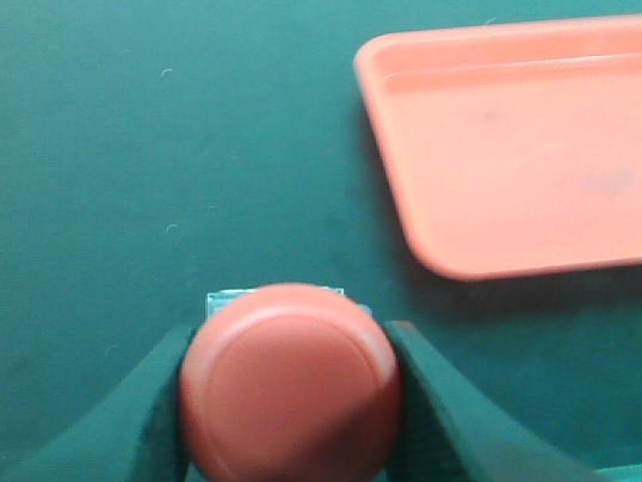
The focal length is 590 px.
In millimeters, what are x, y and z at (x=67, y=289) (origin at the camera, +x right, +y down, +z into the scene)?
(-172, 33, 395)

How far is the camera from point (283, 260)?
41.6 cm

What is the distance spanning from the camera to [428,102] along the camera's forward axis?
1.721 feet

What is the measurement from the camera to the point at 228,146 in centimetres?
48.5

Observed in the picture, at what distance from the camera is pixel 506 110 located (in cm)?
52.1

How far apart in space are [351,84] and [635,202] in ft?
0.826

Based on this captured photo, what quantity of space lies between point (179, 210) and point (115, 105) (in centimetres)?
14.3

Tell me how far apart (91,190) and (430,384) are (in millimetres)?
411

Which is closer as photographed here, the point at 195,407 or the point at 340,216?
the point at 195,407

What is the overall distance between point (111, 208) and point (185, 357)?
1.196 feet

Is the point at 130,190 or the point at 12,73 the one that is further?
the point at 12,73

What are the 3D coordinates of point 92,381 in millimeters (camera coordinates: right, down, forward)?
(-138, 85, 356)

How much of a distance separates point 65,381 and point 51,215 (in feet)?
0.450

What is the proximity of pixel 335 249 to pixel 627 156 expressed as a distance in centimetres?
25.6

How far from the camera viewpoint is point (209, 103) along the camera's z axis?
1.703 ft

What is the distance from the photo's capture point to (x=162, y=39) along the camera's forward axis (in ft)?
1.896

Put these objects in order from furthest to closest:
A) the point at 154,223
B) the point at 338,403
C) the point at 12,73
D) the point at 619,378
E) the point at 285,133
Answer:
1. the point at 12,73
2. the point at 285,133
3. the point at 154,223
4. the point at 619,378
5. the point at 338,403

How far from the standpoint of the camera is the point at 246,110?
51.4 cm

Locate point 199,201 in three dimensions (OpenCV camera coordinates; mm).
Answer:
(-93, -31, 447)

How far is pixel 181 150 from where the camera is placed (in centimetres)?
48.0

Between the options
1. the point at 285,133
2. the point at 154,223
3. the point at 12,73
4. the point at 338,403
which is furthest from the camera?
the point at 12,73

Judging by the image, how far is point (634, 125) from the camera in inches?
20.24

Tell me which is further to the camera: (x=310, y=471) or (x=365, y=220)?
(x=365, y=220)
